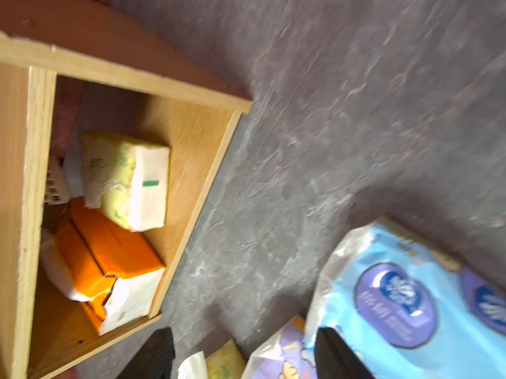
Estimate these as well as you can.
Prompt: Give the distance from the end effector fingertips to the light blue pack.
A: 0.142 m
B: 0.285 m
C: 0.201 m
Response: A

